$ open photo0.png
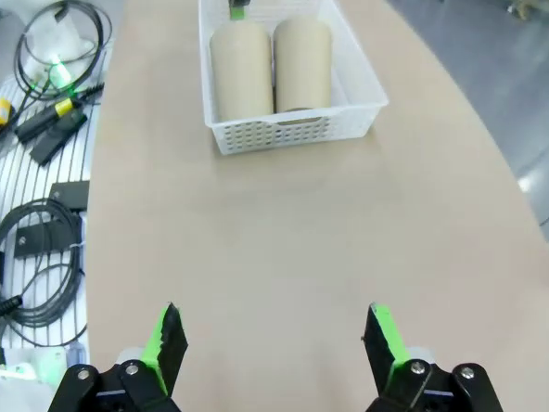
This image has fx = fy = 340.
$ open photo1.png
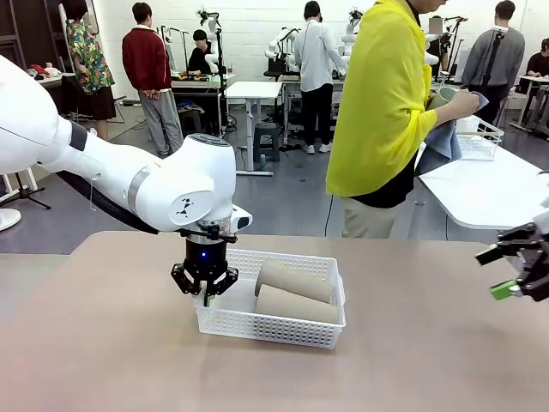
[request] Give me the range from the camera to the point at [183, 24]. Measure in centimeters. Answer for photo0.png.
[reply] approx. 57.5 centimeters
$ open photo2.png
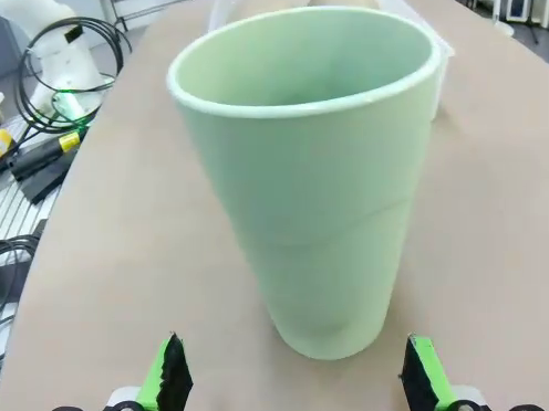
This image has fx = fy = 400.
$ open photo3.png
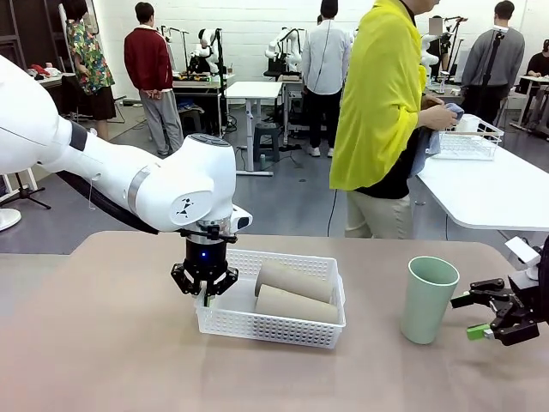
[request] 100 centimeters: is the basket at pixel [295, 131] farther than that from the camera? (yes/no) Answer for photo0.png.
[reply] no
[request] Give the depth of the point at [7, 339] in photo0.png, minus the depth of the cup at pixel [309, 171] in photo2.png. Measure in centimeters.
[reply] 31.1 centimeters
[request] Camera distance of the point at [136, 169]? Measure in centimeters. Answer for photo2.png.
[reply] approx. 36.8 centimeters
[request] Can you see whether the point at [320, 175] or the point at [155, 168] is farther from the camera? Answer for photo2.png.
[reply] the point at [155, 168]
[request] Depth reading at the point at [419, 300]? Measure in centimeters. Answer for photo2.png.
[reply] approx. 22.3 centimeters
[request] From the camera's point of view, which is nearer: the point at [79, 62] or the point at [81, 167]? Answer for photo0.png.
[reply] the point at [81, 167]
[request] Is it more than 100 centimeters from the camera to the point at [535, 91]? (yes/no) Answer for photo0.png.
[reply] yes
